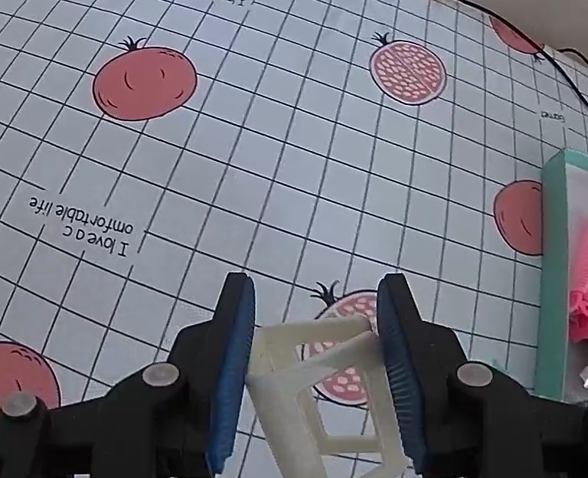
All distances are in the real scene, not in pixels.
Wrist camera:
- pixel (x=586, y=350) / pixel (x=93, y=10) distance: 415 mm.
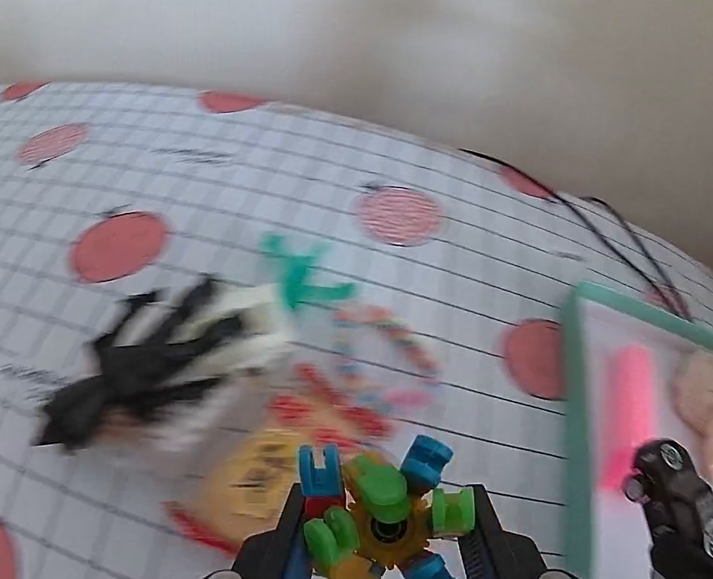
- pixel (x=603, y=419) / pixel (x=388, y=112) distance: 341 mm.
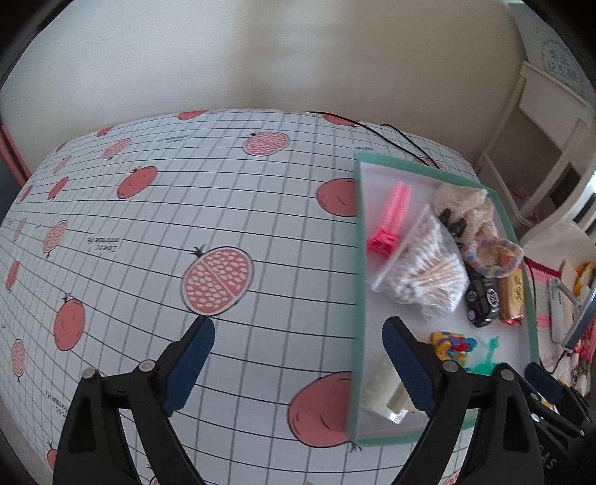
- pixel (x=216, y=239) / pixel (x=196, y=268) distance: 33 mm.
